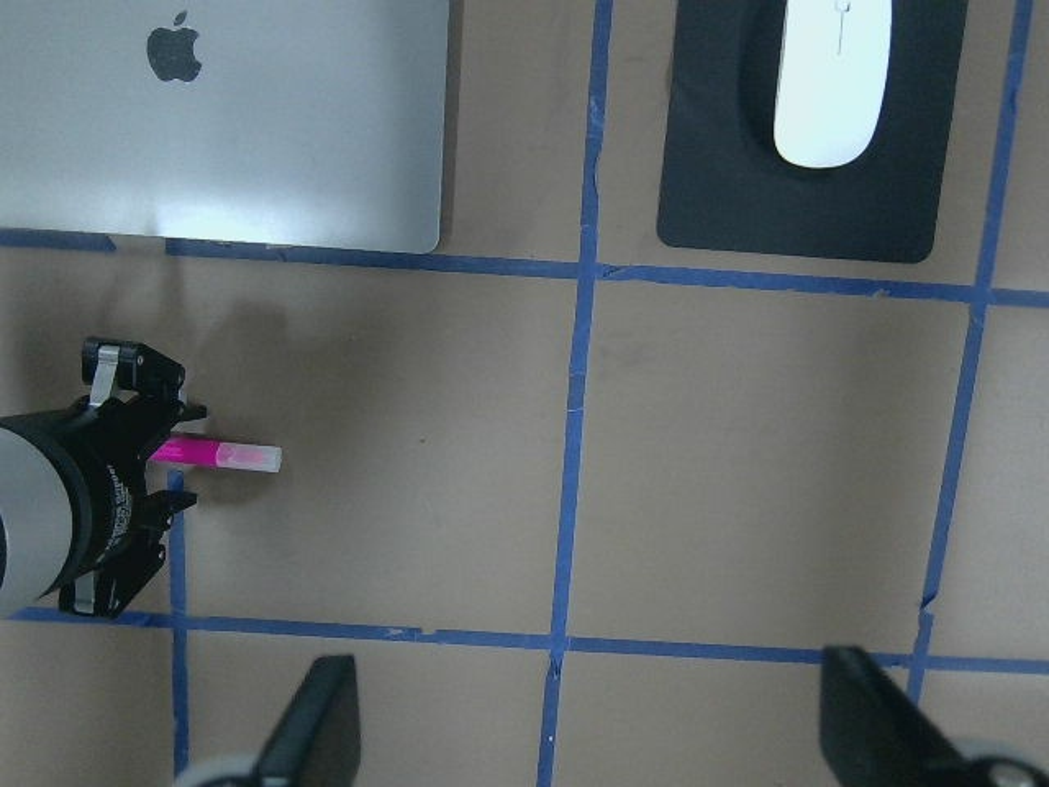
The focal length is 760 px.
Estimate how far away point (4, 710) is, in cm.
50.6
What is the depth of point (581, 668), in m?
0.50
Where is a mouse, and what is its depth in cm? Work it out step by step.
Pixel: (836, 40)
Opposite edges: (779, 77), (884, 87)
Size in the image = √((884 - 779)² + (87 - 77)²) = 105 px
Actual size ≈ 5.8 cm
Depth = focal length × actual size / size in the image = 760 × 5.8 / 105 = 42.0 cm
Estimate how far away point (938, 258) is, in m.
0.46
